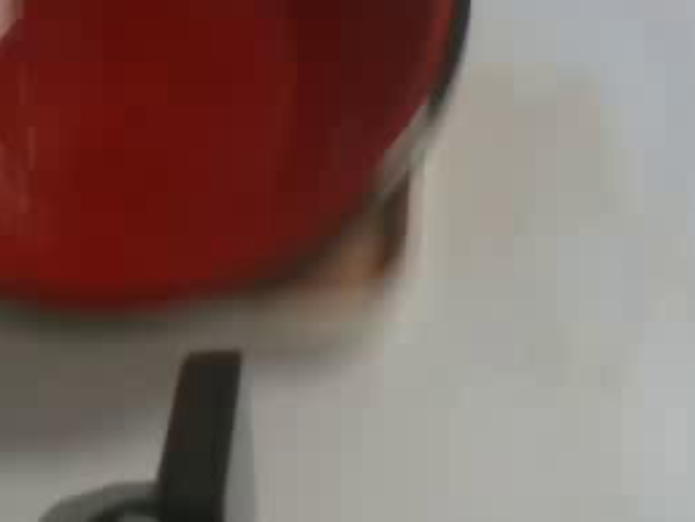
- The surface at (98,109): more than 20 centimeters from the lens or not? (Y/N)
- Y
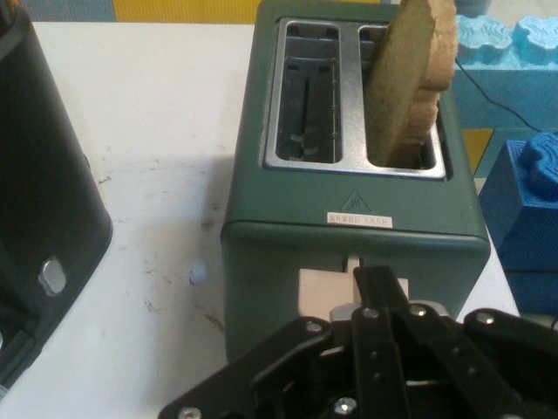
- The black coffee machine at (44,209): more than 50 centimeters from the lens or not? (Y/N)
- N
